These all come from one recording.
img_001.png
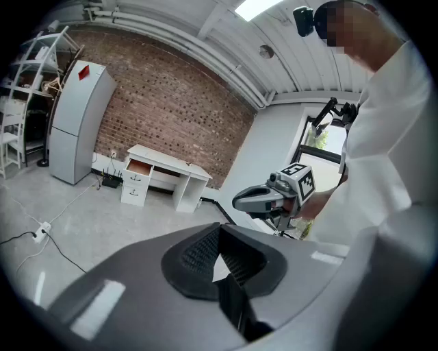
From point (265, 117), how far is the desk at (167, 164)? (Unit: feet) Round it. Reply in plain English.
I'd say 7 feet.
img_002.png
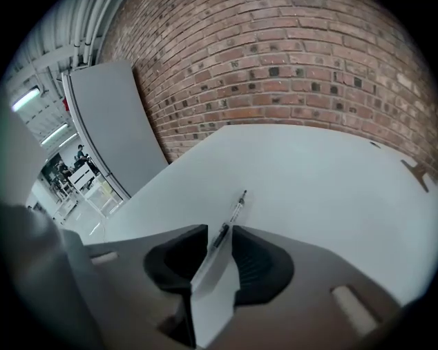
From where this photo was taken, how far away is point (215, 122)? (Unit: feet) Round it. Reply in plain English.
The depth is 2 feet.
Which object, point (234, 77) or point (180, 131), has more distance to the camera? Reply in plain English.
That would be point (180, 131).
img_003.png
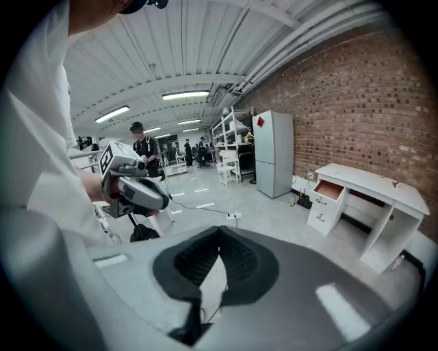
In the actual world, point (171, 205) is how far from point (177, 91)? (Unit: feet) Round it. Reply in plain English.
Close to 11 feet.
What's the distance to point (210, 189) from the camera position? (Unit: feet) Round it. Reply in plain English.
I'd say 9 feet.
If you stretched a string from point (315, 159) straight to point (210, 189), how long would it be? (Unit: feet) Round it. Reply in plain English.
That's roughly 8 feet.
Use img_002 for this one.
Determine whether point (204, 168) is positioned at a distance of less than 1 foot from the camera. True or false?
True.
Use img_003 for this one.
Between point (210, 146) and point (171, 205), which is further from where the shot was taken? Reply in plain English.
Point (210, 146), by depth.
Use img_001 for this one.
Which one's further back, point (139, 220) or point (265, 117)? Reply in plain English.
I'd go with point (265, 117).
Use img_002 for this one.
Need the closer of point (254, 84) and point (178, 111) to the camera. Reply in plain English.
Point (254, 84) is nearer the lens.
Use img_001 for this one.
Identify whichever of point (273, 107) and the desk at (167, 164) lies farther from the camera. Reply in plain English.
The farther one is point (273, 107).
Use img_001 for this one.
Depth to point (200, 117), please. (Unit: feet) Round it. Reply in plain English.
Maybe 6 feet.
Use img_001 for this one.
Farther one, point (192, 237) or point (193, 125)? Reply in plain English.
Point (193, 125), it's more distant.
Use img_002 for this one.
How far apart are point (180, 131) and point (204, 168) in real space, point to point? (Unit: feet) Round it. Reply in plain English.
They're about 2 feet apart.
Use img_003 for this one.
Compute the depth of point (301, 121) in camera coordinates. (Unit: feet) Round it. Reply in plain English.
5 feet or so.
